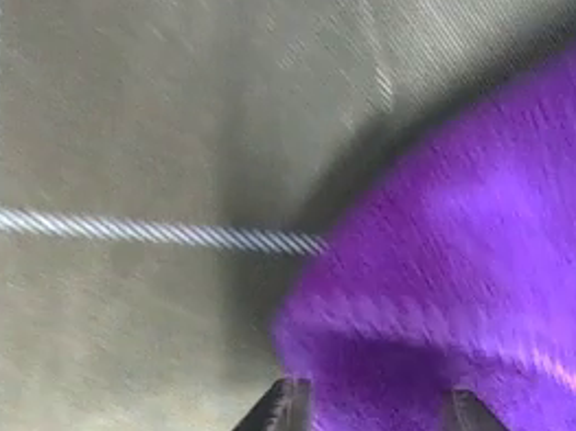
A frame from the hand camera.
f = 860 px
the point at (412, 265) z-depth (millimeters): 140
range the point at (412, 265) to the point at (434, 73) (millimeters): 32
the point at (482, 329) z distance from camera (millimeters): 142
